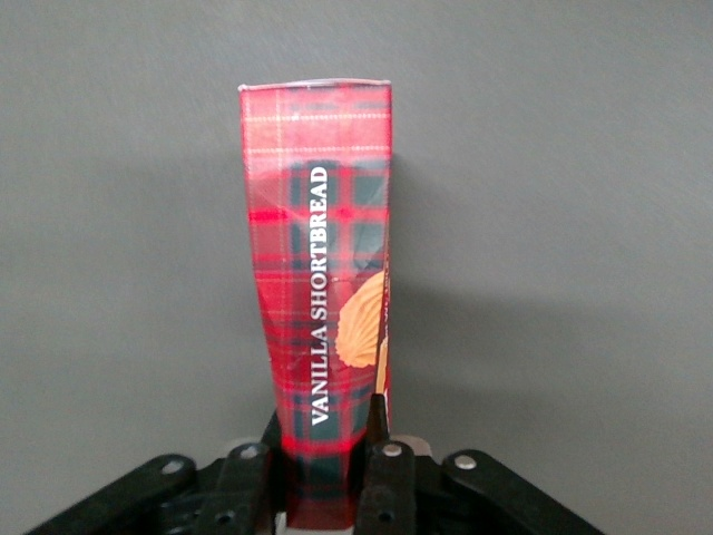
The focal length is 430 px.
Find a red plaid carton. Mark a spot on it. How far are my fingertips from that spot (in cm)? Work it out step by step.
Where the fingertips would meet: pixel (327, 411), depth ≈ 16.3 cm
Red plaid carton: pixel (315, 136), depth ≈ 11.0 cm
Forward = object depth - fingertip depth = 11.0 - 16.3 = -5.3 cm
Right of the fingertips ≈ 0.1 cm
Down from the fingertips ≈ -8.7 cm
Total distance = √(forward² + right² + down²) = √((-5.3)² + 0.1² + (-8.7)²) = 10.2 cm
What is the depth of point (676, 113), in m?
0.228
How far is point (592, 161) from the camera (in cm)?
23.2
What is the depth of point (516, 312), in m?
0.245
